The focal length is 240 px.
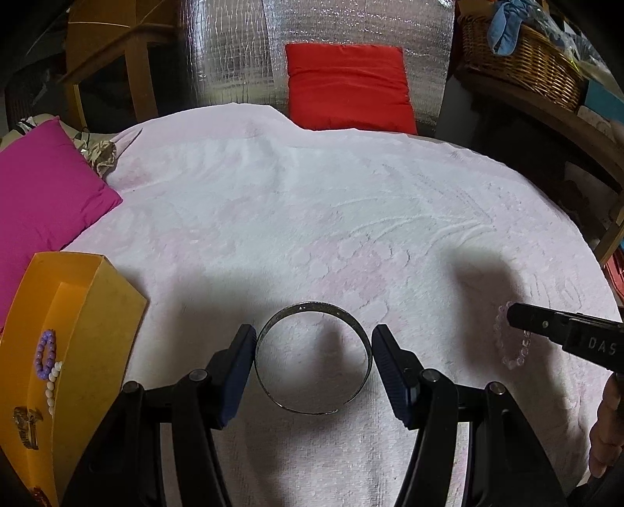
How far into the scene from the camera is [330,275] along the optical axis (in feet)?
0.647

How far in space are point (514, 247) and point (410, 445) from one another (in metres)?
0.260

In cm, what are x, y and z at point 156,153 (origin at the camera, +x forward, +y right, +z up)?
(38.3, -32.2, 24.0)

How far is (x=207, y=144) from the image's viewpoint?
38.8cm

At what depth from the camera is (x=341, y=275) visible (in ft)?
0.644

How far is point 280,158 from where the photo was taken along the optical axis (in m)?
0.352

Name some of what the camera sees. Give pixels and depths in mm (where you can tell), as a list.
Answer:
- thin silver metal bangle (312, 308)
- pale pink towel (312, 202): 264 mm
- red cushion (347, 85): 555 mm
- purple bead bracelet (45, 351)
- magenta cushion (43, 187)
- wicker basket (522, 58)

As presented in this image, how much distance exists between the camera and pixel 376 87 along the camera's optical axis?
1.832 ft

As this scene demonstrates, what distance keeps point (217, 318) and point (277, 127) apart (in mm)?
401

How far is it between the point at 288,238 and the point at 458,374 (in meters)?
0.188

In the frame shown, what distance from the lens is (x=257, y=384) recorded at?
0.141m

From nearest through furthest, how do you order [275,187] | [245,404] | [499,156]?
[245,404] < [275,187] < [499,156]

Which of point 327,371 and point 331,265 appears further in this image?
point 331,265

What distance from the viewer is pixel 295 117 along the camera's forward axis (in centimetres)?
57.9

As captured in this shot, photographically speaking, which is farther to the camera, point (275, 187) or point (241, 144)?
point (241, 144)

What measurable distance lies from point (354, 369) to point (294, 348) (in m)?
0.043

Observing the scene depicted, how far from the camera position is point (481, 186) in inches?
12.69

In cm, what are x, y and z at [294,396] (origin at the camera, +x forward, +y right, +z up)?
(13.7, -1.0, -8.1)
